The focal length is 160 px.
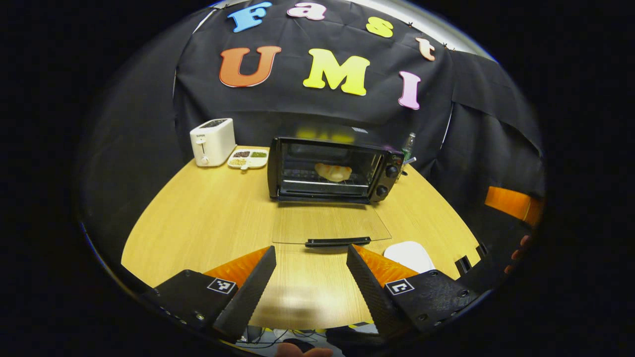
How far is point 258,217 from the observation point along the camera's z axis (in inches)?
13.94

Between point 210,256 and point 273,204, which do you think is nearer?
point 210,256

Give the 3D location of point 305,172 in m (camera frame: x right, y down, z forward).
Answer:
(-0.020, -0.043, 0.423)

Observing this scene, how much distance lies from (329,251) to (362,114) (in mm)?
739

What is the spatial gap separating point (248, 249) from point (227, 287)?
0.783 ft

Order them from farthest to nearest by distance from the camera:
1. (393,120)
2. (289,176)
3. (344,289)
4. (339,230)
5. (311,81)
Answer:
1. (393,120)
2. (311,81)
3. (289,176)
4. (339,230)
5. (344,289)

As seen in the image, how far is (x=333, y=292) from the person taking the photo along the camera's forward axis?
0.743 feet

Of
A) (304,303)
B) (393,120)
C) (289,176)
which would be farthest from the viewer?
(393,120)

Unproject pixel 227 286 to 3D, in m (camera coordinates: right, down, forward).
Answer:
(-0.048, 0.063, 0.064)

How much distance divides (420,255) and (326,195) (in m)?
0.307

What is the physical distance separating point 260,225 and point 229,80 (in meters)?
0.740

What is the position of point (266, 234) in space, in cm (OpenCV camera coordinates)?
(-9.7, 11.4, 31.8)

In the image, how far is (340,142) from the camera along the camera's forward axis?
335 millimetres

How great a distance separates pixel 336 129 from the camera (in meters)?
0.430

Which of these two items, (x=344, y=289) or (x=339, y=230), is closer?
(x=344, y=289)

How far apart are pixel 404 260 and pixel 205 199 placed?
1.711ft

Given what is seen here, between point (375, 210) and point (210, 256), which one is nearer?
point (210, 256)

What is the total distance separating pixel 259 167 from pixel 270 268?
46.8 centimetres

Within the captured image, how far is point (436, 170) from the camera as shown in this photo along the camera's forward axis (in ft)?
3.024

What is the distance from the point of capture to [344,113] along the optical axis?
713mm

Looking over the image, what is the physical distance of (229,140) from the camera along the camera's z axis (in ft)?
1.809

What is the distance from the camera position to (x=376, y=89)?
25.16 inches

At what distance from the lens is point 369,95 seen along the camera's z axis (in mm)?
664
